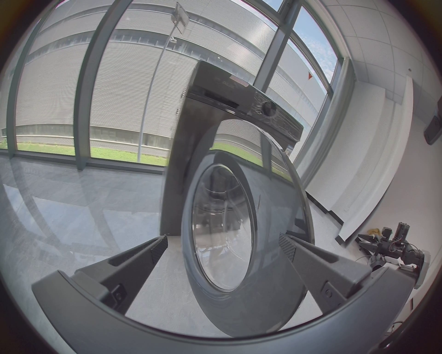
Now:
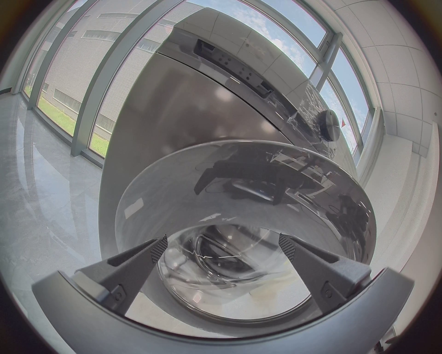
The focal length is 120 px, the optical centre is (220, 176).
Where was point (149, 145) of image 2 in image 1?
[194, 138]
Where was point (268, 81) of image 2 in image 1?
[236, 102]
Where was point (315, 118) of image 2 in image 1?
[260, 108]
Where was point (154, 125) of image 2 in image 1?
[194, 130]
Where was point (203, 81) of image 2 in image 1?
[210, 108]
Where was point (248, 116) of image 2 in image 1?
[230, 118]
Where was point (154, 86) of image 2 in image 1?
[191, 114]
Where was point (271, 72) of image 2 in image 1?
[236, 97]
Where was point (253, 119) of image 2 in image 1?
[232, 118]
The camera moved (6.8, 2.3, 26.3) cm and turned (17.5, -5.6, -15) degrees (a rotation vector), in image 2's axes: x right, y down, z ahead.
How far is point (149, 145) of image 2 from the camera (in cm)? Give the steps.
Same point in image 1: (194, 138)
Lens distortion: too large to triangulate
Depth by eye ≈ 14.6 cm
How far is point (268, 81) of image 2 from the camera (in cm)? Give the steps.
Same point in image 1: (236, 102)
Lens distortion: too large to triangulate
Depth by eye ≈ 12.4 cm
